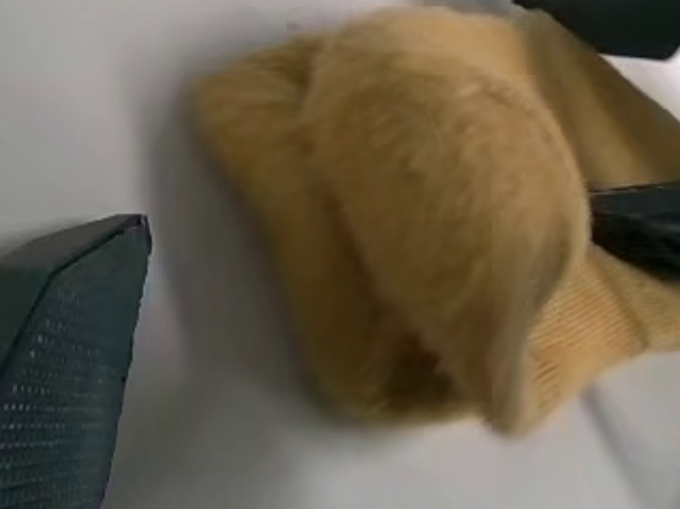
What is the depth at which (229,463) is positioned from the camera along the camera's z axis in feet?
0.34

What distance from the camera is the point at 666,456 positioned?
7.12 inches

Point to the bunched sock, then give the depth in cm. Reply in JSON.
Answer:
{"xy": [420, 199], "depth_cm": 10.8}

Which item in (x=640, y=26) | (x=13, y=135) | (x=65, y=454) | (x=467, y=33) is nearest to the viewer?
(x=65, y=454)

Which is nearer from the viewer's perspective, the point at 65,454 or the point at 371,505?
the point at 65,454

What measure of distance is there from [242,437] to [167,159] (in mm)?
39

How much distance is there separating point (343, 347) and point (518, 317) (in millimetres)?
25

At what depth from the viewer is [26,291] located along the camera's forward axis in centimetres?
7.5

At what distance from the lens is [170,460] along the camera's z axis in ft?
0.33

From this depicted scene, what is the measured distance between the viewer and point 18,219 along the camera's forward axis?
9.8 centimetres

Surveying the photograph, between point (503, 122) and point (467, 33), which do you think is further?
point (467, 33)

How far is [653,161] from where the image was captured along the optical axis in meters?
0.21

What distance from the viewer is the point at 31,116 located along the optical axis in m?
0.10

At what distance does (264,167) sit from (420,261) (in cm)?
2.8

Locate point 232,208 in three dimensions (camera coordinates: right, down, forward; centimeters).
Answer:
(-1.5, -0.7, 12.1)

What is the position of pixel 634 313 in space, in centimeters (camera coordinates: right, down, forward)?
(6.0, 1.2, 17.1)

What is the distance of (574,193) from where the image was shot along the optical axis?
11.2cm

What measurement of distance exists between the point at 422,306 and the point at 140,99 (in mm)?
49
